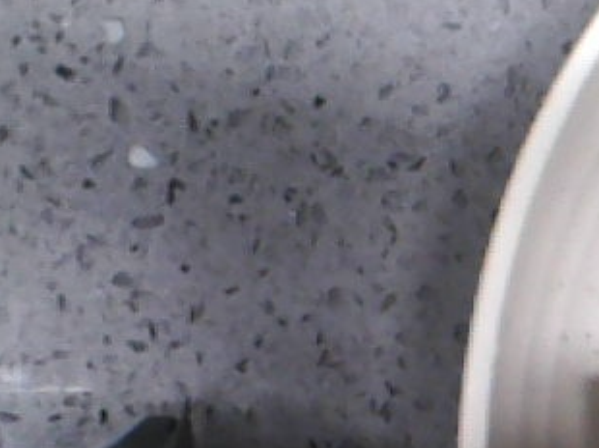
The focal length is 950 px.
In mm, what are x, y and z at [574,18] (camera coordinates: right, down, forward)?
(42, -31, 141)

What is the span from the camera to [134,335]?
127 millimetres

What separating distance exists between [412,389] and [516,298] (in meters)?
0.03

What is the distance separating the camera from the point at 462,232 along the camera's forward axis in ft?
0.44

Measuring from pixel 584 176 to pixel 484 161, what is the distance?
0.052 feet

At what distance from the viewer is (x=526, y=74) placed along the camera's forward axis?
5.48 inches

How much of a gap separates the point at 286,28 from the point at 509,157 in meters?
0.04

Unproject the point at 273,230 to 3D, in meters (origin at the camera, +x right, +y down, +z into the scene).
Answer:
(-0.004, 0.001, 0.132)

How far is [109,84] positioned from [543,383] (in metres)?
0.07

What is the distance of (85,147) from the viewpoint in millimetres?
130

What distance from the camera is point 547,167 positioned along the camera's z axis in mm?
110

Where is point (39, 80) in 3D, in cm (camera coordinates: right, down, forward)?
(-3.4, -1.9, 13.1)

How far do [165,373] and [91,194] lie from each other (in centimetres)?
2.6

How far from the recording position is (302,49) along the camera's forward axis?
13.6 cm

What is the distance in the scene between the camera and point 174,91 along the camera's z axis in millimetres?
133

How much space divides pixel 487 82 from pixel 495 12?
11 mm

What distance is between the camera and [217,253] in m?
0.13

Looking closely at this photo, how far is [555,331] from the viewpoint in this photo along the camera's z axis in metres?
0.13
